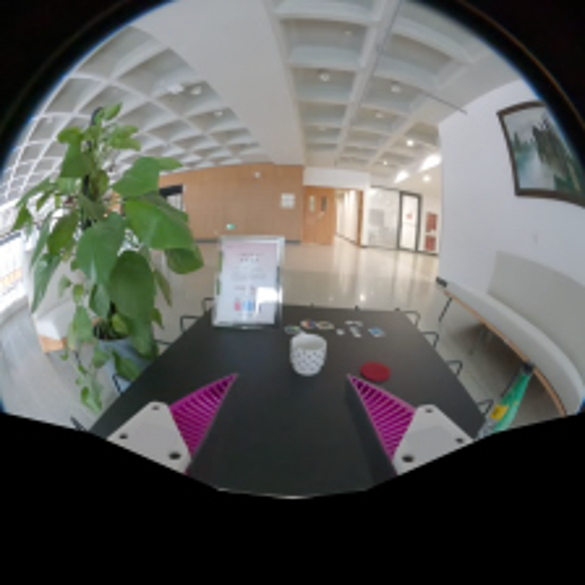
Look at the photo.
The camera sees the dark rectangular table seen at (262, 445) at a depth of 0.34 m.
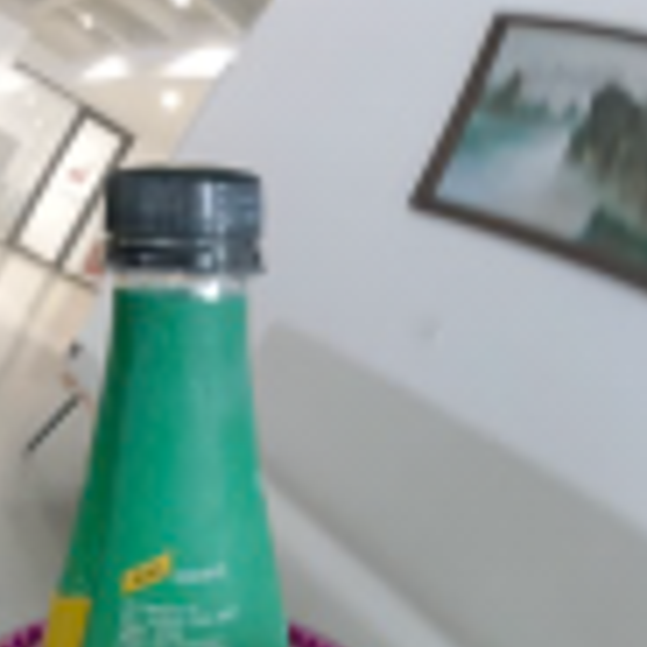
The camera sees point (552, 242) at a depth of 2.06 m.
